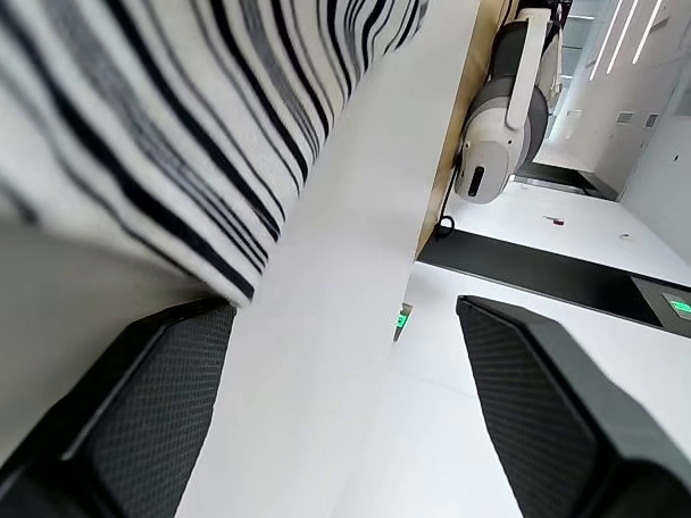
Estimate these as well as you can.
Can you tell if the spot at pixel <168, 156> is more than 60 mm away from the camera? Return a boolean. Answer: true
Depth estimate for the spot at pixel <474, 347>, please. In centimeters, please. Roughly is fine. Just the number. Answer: 9
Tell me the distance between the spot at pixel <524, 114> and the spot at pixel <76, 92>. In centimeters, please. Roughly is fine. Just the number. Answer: 49
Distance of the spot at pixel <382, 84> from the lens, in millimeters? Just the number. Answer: 175
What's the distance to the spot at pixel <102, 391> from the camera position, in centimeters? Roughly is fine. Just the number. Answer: 6
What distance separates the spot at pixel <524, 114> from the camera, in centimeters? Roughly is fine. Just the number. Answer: 45
